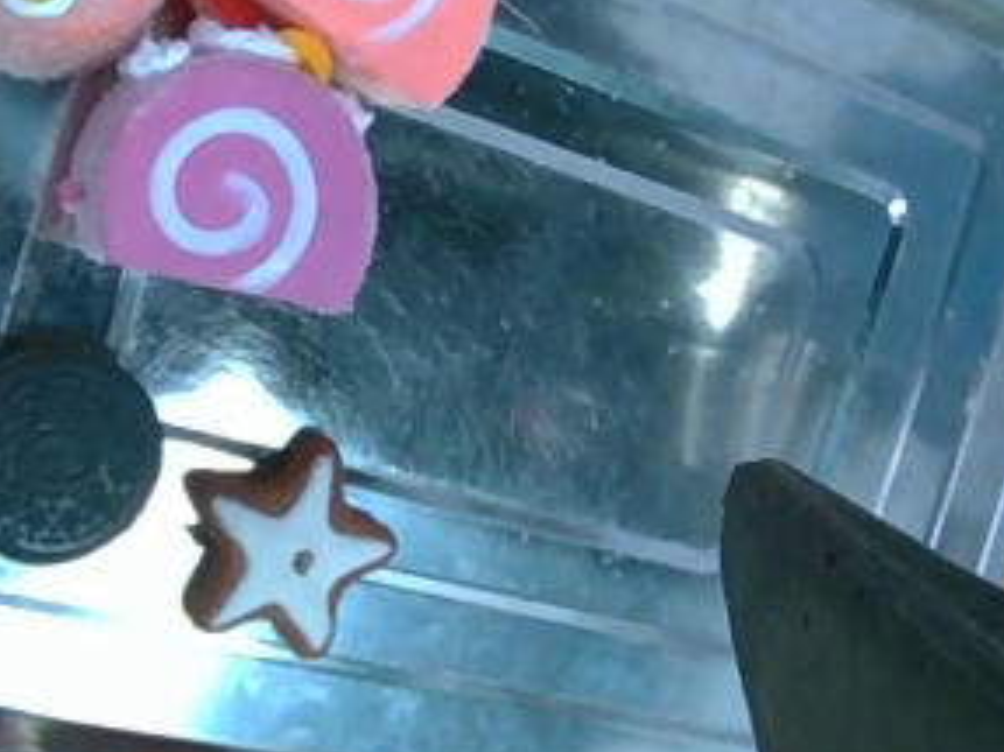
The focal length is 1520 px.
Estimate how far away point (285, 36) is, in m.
0.302
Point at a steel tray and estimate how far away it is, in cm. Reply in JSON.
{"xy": [753, 197], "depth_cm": 38.4}
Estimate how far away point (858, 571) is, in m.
0.110
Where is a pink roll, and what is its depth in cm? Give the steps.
Position in the image: (215, 173)
Edge pixels: (80, 138), (377, 204)
Size in pixels = sqrt((377 - 80)**2 + (204 - 138)**2) = 304 px
True size ~ 6.0 cm
Distance = focal length * true size / size in pixels = 1520 * 6.0 / 304 = 30.0 cm
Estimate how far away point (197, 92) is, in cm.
28.9
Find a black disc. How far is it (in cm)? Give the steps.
Position in the image: (50, 424)
Edge pixels: (47, 341), (47, 561)
Size in pixels = 561 - 341 = 220 px
True size ~ 4.6 cm
Distance = focal length * true size / size in pixels = 1520 * 4.6 / 220 = 31.8 cm
